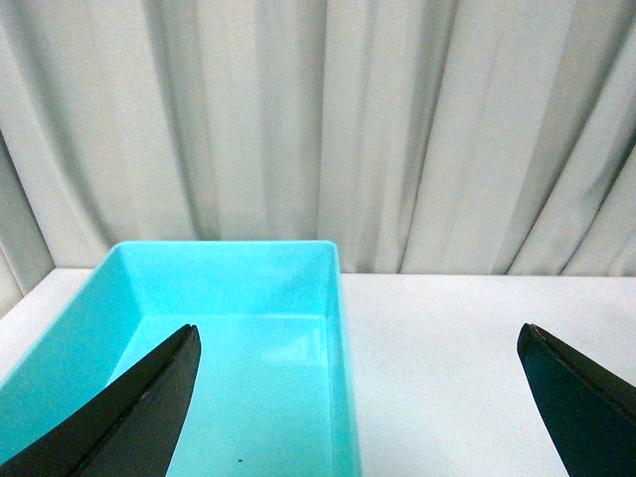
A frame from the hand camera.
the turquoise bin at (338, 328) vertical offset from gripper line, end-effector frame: Down 15.6 centimeters
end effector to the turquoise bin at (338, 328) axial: 17.4 centimeters
